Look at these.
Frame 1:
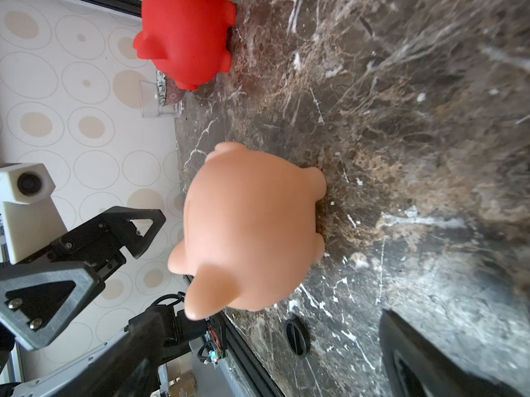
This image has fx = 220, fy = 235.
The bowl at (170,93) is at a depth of 45 centimeters.
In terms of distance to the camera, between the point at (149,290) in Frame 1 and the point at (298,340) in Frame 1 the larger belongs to the point at (149,290) in Frame 1.
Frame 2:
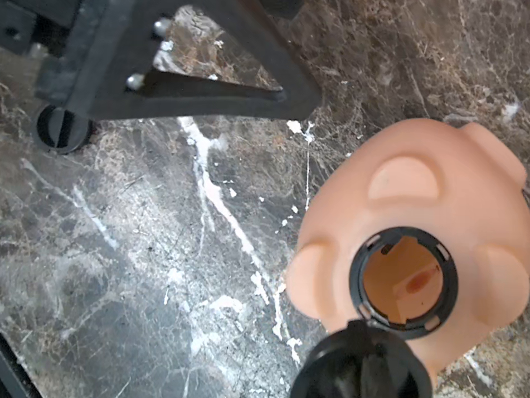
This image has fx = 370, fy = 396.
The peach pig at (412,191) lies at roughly 13 centimeters from the camera.
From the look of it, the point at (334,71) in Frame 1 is 16 centimeters from the camera.
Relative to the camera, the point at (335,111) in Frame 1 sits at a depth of 17 centimeters.
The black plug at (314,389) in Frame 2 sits 10 centimeters from the camera.
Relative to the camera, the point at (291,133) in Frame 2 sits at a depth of 25 centimeters.
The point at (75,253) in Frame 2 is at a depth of 28 centimeters.
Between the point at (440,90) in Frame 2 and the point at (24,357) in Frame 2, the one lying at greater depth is the point at (24,357) in Frame 2.
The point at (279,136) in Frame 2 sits 25 centimeters from the camera.
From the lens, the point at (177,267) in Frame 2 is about 27 centimeters away.
